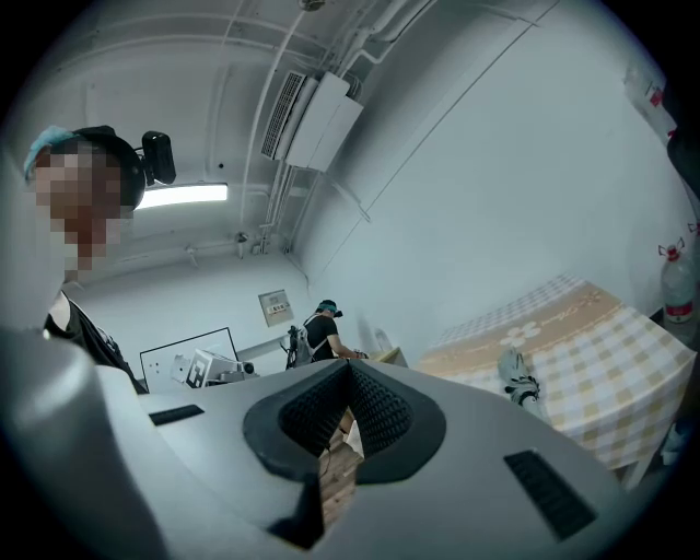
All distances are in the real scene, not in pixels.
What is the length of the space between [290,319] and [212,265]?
5.608ft

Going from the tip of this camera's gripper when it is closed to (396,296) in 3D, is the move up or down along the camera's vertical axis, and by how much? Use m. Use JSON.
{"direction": "down", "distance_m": 0.132}

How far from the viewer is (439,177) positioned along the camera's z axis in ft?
3.586

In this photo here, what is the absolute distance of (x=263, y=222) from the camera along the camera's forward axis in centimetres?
263.9

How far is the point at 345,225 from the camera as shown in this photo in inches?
80.88

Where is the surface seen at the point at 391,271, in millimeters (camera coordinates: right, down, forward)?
(437, -75, 1662)

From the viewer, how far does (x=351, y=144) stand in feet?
5.593

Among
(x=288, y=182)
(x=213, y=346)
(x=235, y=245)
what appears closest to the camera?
(x=213, y=346)

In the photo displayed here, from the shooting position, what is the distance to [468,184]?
94.1 centimetres

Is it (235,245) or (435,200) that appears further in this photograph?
(235,245)

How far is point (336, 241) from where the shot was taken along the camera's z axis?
224.4 cm

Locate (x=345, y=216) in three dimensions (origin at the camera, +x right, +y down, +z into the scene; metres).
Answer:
(-0.044, -0.803, 2.017)

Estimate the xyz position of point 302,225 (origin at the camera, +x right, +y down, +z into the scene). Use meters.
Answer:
(-0.840, -0.972, 2.869)

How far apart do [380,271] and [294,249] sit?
2.203 meters

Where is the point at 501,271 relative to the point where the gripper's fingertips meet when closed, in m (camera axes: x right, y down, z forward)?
(1.049, -0.103, 0.780)

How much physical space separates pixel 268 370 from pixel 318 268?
1.808 meters

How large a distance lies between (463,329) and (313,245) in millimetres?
2426

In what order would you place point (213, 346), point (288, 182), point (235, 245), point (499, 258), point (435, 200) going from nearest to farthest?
point (499, 258), point (435, 200), point (213, 346), point (288, 182), point (235, 245)

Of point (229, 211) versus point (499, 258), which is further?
point (229, 211)

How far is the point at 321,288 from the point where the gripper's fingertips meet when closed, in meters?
2.759

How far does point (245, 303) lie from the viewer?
245.8cm

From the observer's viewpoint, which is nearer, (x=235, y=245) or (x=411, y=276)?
(x=411, y=276)

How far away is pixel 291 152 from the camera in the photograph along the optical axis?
4.675 feet

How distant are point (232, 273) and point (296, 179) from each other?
1932 millimetres

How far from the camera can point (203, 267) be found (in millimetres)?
2324

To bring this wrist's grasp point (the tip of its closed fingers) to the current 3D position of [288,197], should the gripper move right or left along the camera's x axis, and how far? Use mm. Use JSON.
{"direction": "left", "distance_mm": 907}

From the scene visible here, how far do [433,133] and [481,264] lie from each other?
3.654ft
